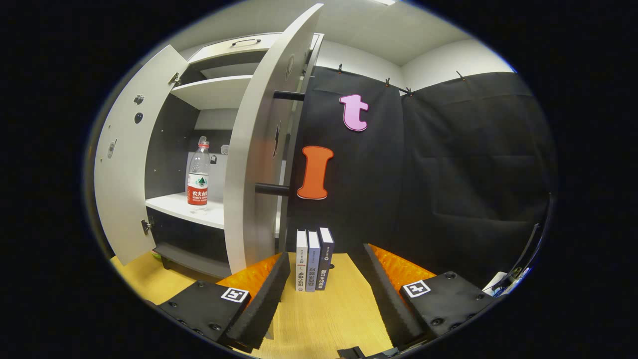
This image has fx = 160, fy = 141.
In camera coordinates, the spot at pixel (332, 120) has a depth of 90.0 cm.
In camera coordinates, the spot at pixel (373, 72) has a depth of 102.6 cm.
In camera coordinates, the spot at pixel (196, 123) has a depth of 52.6 cm.
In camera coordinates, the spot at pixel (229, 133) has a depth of 55.3 cm.
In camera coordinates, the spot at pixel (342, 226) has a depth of 91.1 cm.
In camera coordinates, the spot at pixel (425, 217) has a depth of 76.7 cm.
